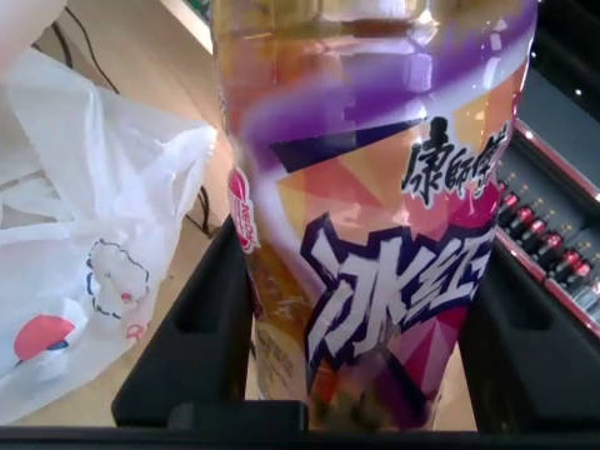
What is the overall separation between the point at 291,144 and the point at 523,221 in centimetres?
184.5

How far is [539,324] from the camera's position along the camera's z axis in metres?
0.080

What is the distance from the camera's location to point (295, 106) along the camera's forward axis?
63mm

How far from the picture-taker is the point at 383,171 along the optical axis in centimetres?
6.6

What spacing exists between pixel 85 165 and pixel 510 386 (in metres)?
0.318

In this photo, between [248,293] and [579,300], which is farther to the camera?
[579,300]

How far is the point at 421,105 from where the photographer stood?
61mm

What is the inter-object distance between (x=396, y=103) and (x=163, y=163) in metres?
0.302

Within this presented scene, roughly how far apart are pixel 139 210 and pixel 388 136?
0.267 metres

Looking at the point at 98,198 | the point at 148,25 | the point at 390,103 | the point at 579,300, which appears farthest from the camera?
the point at 579,300

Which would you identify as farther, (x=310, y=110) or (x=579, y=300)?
(x=579, y=300)

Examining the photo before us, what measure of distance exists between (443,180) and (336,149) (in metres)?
0.019

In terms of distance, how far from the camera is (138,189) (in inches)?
12.34

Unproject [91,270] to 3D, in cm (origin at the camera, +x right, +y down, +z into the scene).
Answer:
(-10.6, 2.4, 21.3)

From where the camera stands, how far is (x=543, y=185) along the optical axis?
173.5 centimetres

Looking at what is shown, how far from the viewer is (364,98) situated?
6.1 cm

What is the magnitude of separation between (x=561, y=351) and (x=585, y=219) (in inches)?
80.79

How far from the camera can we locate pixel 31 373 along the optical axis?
0.562ft

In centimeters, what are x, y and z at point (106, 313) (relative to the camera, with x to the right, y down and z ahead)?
(-9.8, 4.5, 21.1)

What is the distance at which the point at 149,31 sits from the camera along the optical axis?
566mm

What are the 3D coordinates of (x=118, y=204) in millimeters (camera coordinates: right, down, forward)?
(-129, -14, 296)

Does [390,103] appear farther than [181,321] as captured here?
No

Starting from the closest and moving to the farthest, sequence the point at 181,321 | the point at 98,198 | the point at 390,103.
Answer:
1. the point at 390,103
2. the point at 181,321
3. the point at 98,198
